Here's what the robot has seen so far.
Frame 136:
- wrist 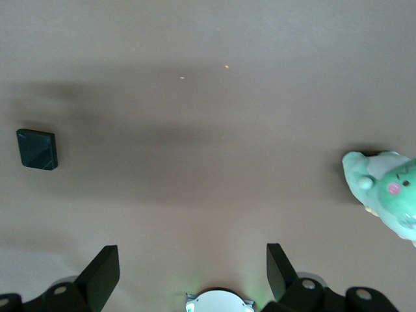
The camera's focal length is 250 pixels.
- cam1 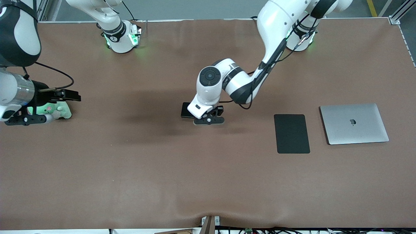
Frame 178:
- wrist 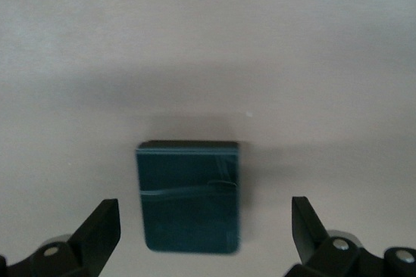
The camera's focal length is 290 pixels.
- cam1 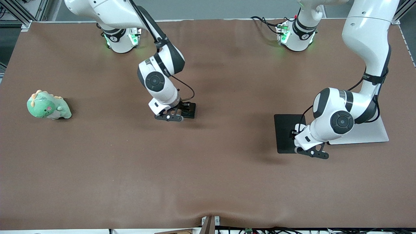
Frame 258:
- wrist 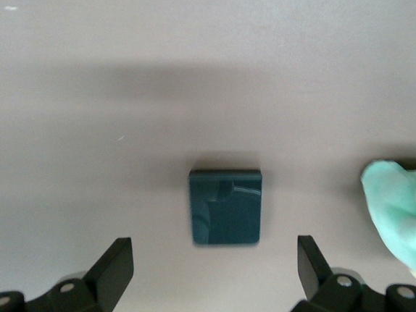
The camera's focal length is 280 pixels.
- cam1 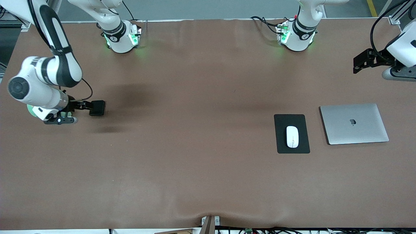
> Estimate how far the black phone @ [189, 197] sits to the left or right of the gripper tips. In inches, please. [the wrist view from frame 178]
With respect to the gripper tips, the lateral displacement of the black phone @ [189, 197] is 0.5 inches to the left.
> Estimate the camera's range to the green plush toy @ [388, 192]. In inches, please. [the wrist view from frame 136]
The distance between the lens and the green plush toy @ [388, 192] is 14.6 inches.
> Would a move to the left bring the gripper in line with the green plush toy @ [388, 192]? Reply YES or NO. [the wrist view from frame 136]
NO.
